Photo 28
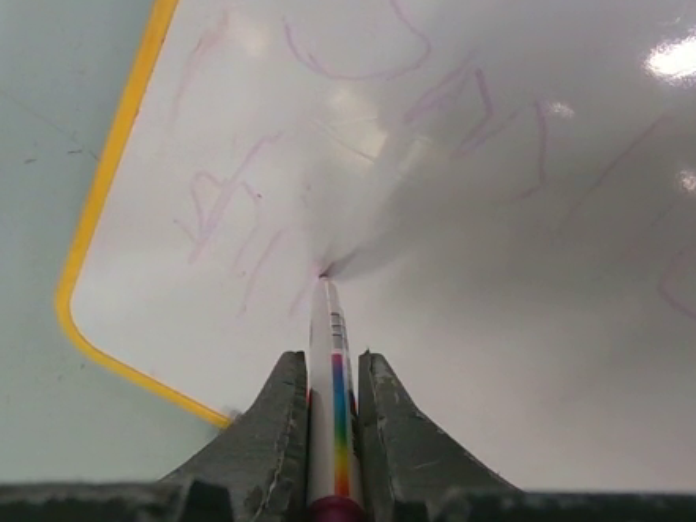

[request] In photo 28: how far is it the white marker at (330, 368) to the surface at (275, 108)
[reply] 9.4 centimeters
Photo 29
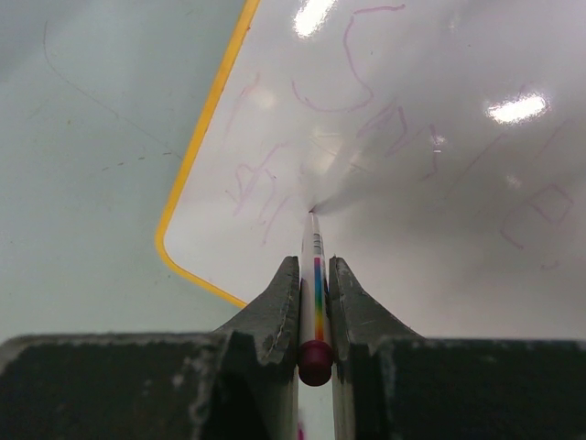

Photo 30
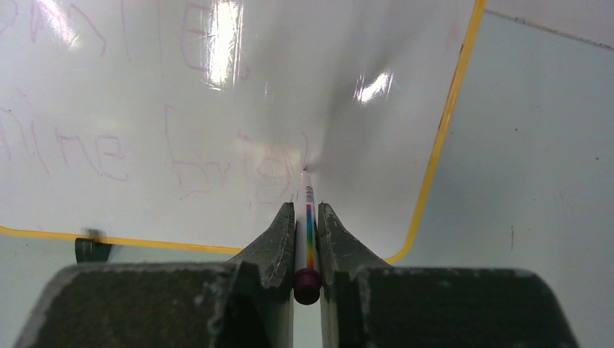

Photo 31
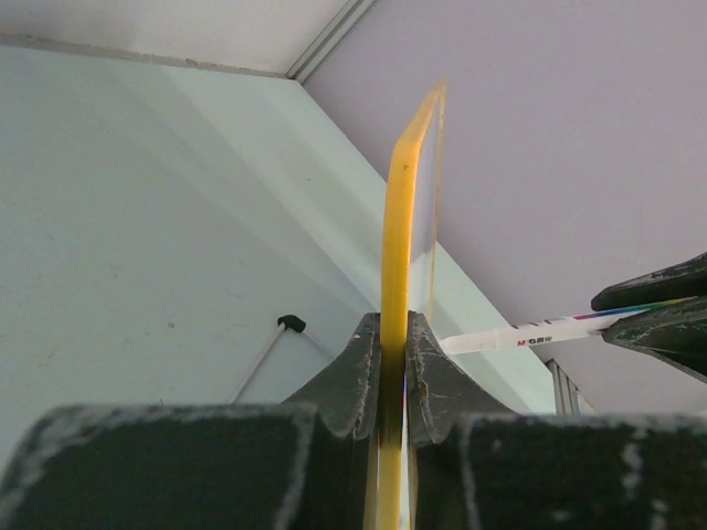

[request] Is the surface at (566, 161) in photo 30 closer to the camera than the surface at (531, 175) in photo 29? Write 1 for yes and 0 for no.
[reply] 0
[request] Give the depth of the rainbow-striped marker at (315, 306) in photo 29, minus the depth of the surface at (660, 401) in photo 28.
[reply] -12.8 centimeters
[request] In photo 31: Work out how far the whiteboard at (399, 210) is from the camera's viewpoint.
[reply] 11.0 centimeters
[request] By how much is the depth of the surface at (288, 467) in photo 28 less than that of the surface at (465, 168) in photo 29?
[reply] 10.5 centimeters
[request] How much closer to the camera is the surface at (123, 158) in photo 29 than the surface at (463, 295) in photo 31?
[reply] 46.6 centimeters
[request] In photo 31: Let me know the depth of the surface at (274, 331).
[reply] 39.6 centimeters
